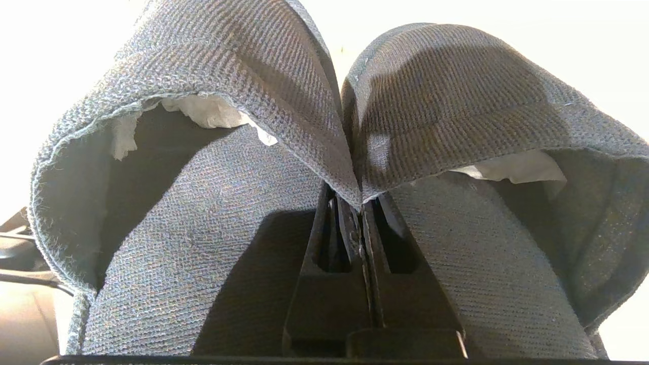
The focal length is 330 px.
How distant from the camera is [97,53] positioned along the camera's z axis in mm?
446

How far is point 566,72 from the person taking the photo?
0.43 meters

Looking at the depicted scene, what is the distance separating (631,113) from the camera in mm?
434
